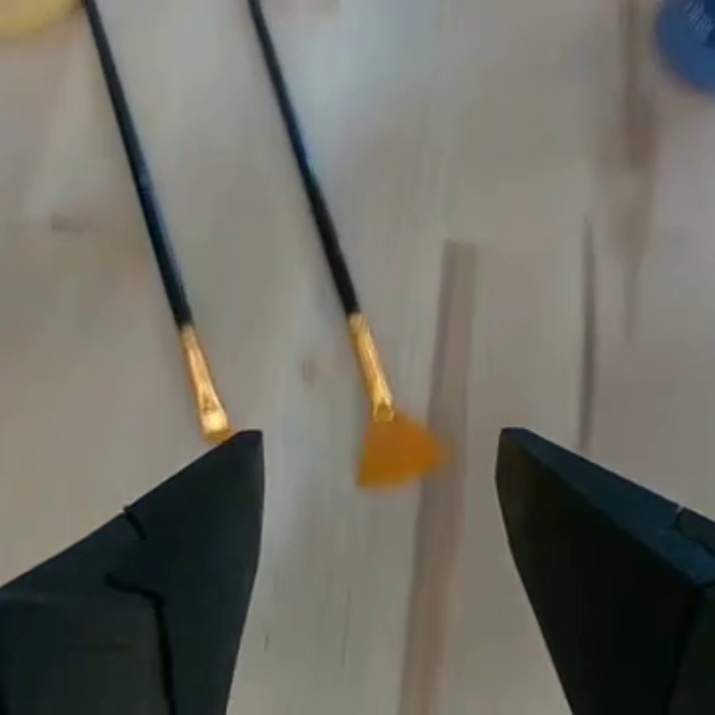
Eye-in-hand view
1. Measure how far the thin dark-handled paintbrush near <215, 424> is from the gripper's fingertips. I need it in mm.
The Euclidean distance from the gripper fingertips to the thin dark-handled paintbrush near <215, 424> is 84 mm.
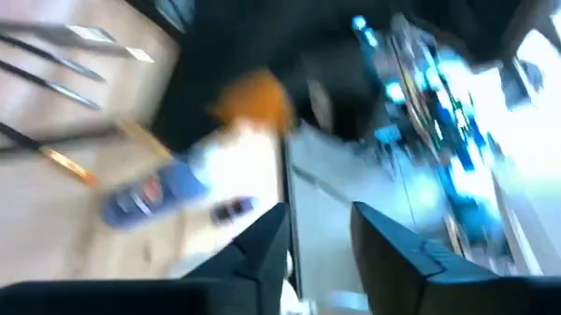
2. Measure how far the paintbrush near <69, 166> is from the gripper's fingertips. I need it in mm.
The Euclidean distance from the gripper fingertips to the paintbrush near <69, 166> is 329 mm.
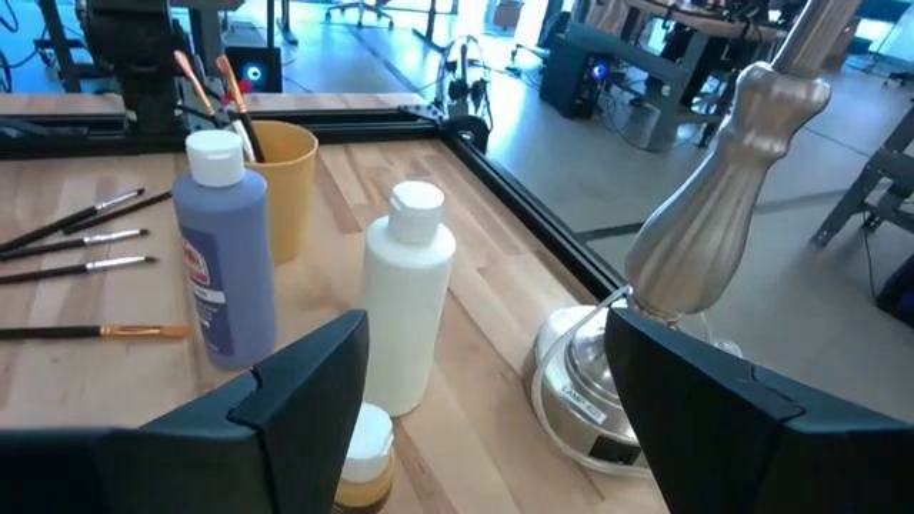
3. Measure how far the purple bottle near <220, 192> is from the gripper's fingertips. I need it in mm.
The Euclidean distance from the gripper fingertips to the purple bottle near <220, 192> is 204 mm.
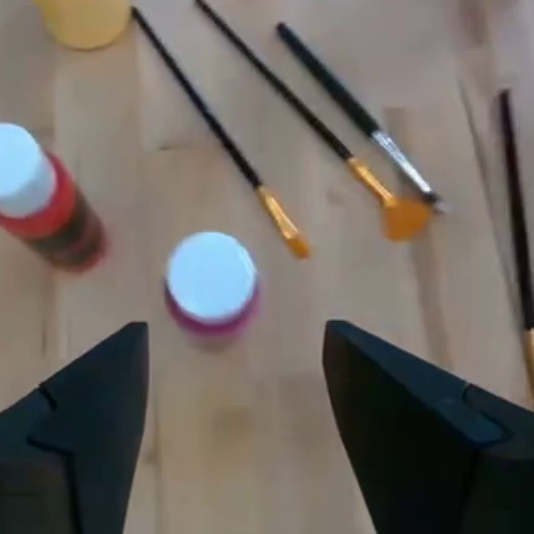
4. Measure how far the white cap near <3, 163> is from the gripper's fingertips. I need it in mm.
The Euclidean distance from the gripper fingertips to the white cap near <3, 163> is 107 mm.
